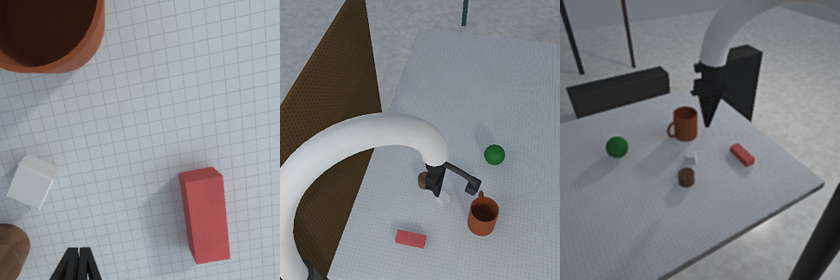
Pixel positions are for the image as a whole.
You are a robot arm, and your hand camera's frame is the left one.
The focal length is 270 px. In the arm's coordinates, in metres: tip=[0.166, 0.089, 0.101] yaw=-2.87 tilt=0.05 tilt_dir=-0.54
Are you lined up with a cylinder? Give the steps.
Cylinder: pixel (0, 255)
Spot straight below the gripper: (91, 173)
Offset right in the image ~ -0.079 m
Offset up in the image ~ -0.065 m
Image right, in the arm's axes = (cos(yaw), sin(yaw)) = (cos(-2.87), sin(-2.87)) = (-0.963, -0.268)
Image up, in the arm's axes = (-sin(yaw), cos(yaw)) = (0.268, -0.963)
Move = offset right * image right + offset up * image up = -0.079 * (-0.963, -0.268) + (-0.065) * (0.268, -0.963) = (0.059, 0.084) m
Goal = tip + move = (0.166, 0.089) + (0.059, 0.084) = (0.225, 0.173) m
Distance to move = sqrt(0.059**2 + 0.084**2) = 0.103 m
Lined up (within 0.02 m)? 0.103 >= 0.02, so no
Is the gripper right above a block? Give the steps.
Block: pixel (32, 182)
Spot straight below the gripper: (91, 173)
Offset right in the image ~ -0.046 m
Offset up in the image ~ 0.005 m, ignoring height (the point only appears below the landing spot because of the viewpoint)
Image right, in the arm's axes = (cos(yaw), sin(yaw)) = (cos(-2.87), sin(-2.87)) = (-0.963, -0.268)
Image up, in the arm's axes = (-sin(yaw), cos(yaw)) = (0.268, -0.963)
Move = offset right * image right + offset up * image up = -0.046 * (-0.963, -0.268) + 0.005 * (0.268, -0.963) = (0.046, 0.008) m
Goal = tip + move = (0.166, 0.089) + (0.046, 0.008) = (0.212, 0.097) m
Distance to move = sqrt(0.046**2 + 0.008**2) = 0.047 m
Lined up (within 0.02 m)? 0.047 >= 0.02, so no
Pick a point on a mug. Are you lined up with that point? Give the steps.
Mug: pixel (21, 9)
Spot straight below the gripper: (91, 173)
Offset right in the image ~ -0.051 m
Offset up in the image ~ 0.136 m
Image right, in the arm's axes = (cos(yaw), sin(yaw)) = (cos(-2.87), sin(-2.87)) = (-0.963, -0.268)
Image up, in the arm's axes = (-sin(yaw), cos(yaw)) = (0.268, -0.963)
Move = offset right * image right + offset up * image up = -0.051 * (-0.963, -0.268) + 0.136 * (0.268, -0.963) = (0.086, -0.117) m
Goal = tip + move = (0.166, 0.089) + (0.086, -0.117) = (0.252, -0.028) m
Distance to move = sqrt(0.086**2 + (-0.117)**2) = 0.145 m
Lined up (within 0.02 m)? 0.145 >= 0.02, so no
